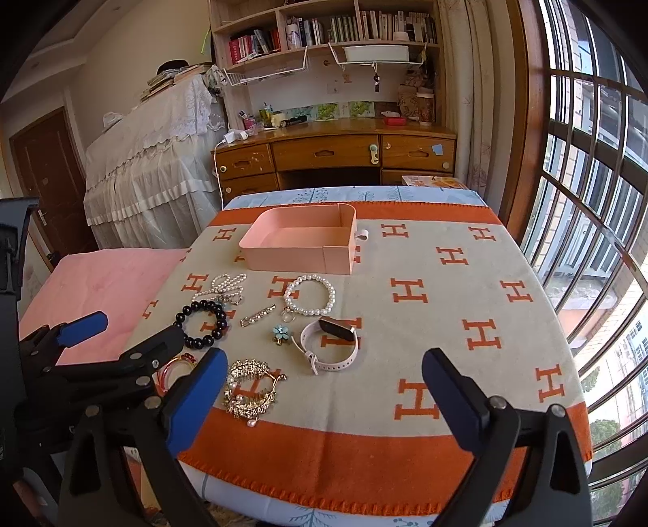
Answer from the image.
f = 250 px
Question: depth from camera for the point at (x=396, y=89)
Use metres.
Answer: 1.098 metres

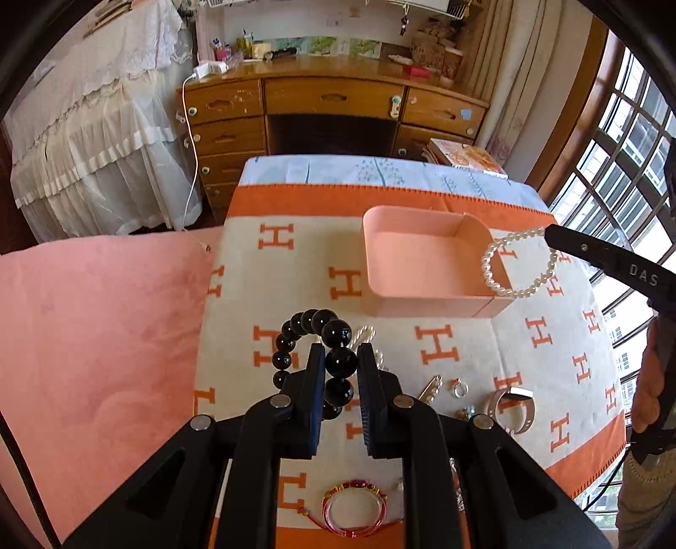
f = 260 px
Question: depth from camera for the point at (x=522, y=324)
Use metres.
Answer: 0.284 metres

